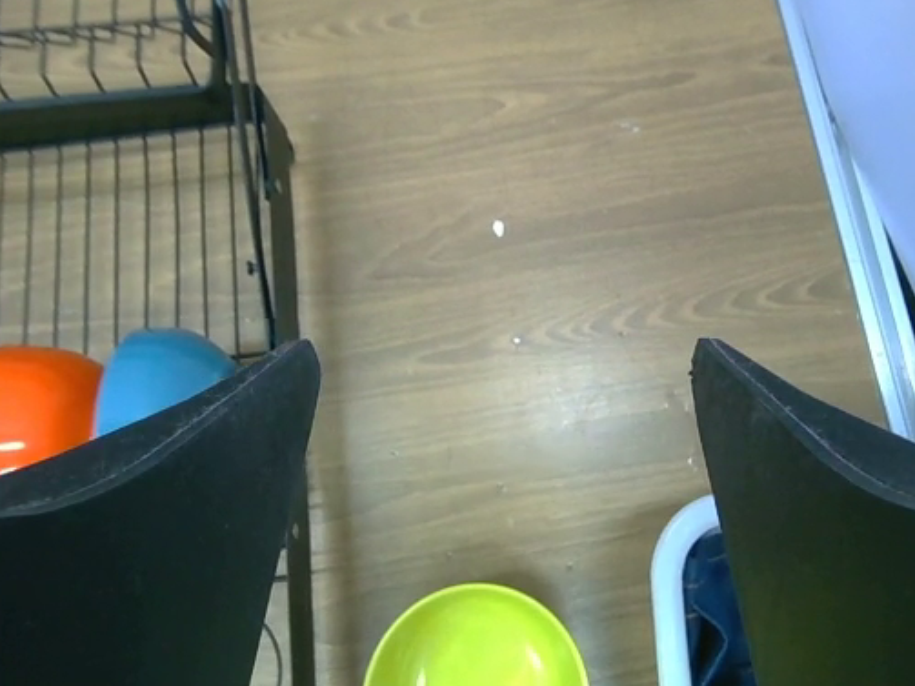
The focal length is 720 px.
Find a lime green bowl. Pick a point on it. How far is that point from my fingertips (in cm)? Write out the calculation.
Where the fingertips would meet: pixel (501, 358), depth ≈ 14.9 cm
Lime green bowl: pixel (475, 641), depth ≈ 39.7 cm
Forward = object depth - fingertip depth = 39.7 - 14.9 = 24.8 cm
Right of the fingertips ≈ -2.5 cm
Down from the fingertips ≈ 19.2 cm
Distance = √(forward² + right² + down²) = √(24.8² + (-2.5)² + 19.2²) = 31.5 cm
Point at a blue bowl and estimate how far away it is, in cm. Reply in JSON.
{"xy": [159, 368], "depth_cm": 33.3}
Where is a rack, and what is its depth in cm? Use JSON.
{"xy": [119, 146], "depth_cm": 47.4}
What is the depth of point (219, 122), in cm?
44.1
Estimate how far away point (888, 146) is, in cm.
50.4
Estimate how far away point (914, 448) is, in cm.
8.7
